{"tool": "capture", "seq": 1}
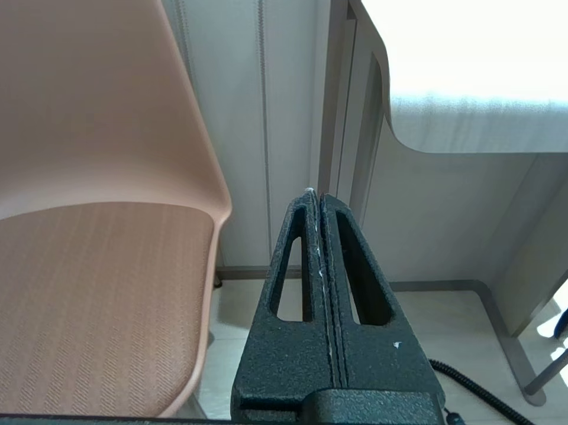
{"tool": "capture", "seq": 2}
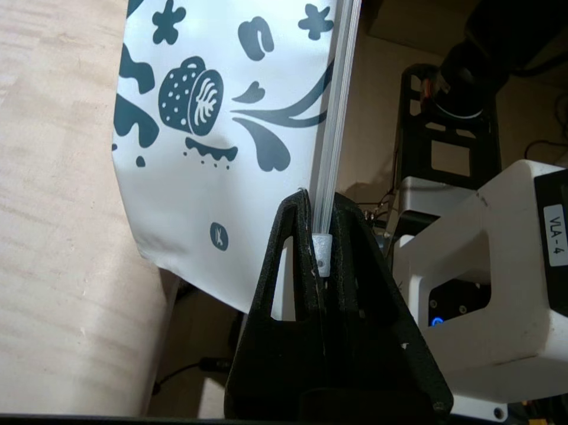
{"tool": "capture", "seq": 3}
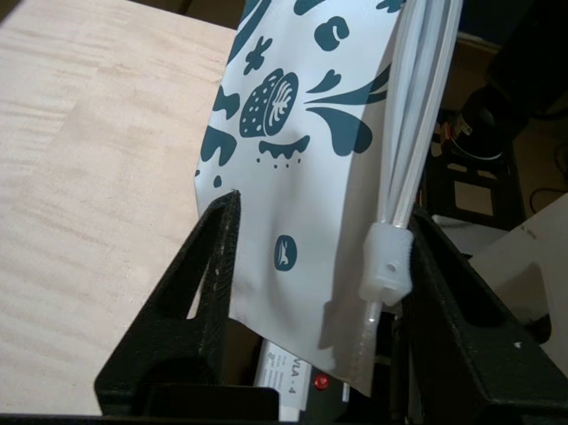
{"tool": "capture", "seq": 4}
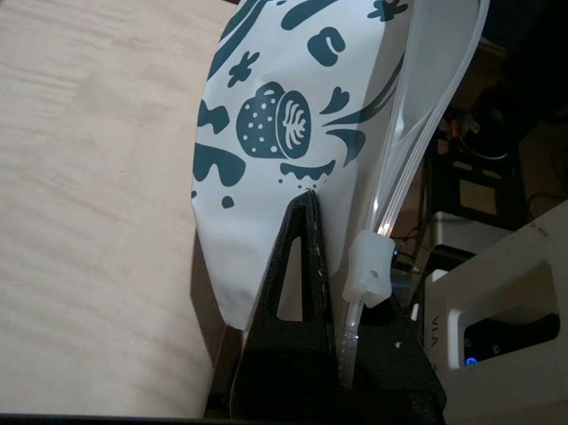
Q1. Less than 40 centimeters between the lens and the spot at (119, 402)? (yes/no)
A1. yes

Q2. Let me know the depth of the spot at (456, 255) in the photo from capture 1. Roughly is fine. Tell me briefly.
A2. Its depth is about 96 centimeters.

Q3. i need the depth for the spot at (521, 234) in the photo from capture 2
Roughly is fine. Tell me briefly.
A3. Roughly 25 centimeters from the viewpoint.

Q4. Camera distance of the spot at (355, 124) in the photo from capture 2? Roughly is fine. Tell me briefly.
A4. Somewhere near 127 centimeters.

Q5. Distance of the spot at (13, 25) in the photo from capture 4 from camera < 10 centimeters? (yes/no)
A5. no

